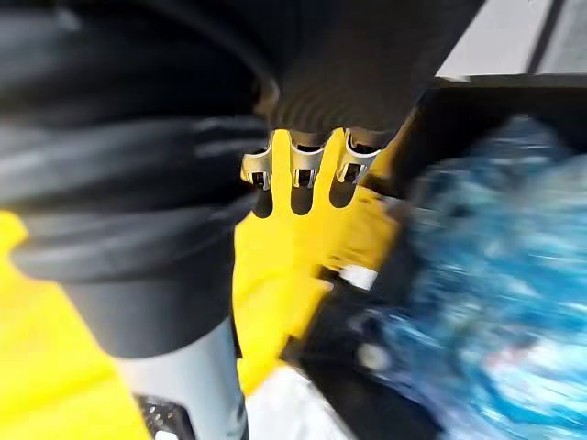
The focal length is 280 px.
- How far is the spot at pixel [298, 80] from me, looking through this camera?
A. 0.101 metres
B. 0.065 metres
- B. 0.065 metres
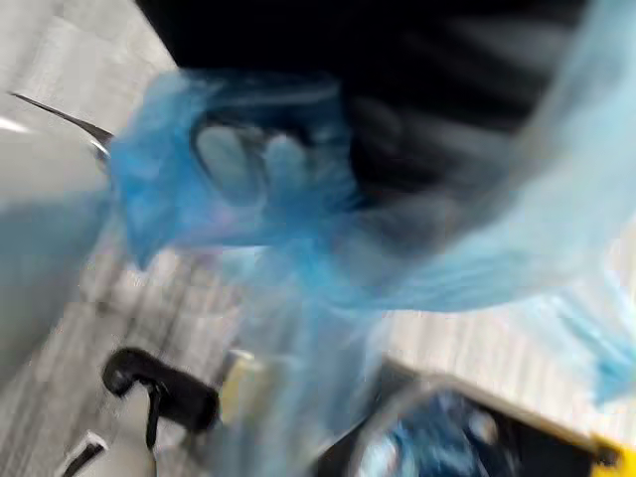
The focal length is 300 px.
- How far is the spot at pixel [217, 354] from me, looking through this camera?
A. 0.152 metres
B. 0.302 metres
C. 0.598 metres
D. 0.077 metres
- C. 0.598 metres
